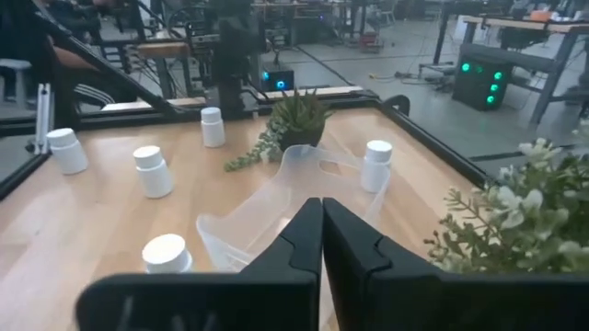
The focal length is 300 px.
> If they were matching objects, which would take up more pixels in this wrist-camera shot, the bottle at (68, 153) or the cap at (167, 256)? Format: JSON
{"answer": "the cap"}
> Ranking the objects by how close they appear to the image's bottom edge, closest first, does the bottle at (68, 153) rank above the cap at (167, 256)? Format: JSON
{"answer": "no"}
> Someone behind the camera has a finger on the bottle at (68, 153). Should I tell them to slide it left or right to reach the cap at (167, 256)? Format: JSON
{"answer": "right"}
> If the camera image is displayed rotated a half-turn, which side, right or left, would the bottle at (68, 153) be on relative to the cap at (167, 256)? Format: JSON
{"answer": "right"}
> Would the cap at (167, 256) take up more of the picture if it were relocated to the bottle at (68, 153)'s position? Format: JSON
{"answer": "no"}
